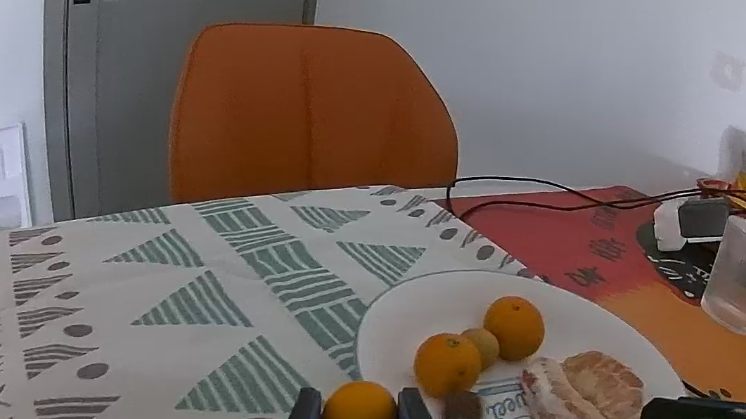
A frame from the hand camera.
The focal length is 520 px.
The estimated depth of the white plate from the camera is 0.35 metres.
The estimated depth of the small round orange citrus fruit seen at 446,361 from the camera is 0.28 metres.
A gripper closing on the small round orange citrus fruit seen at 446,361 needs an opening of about 0.04 metres.
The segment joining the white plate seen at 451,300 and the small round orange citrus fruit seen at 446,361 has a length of 0.07 metres.
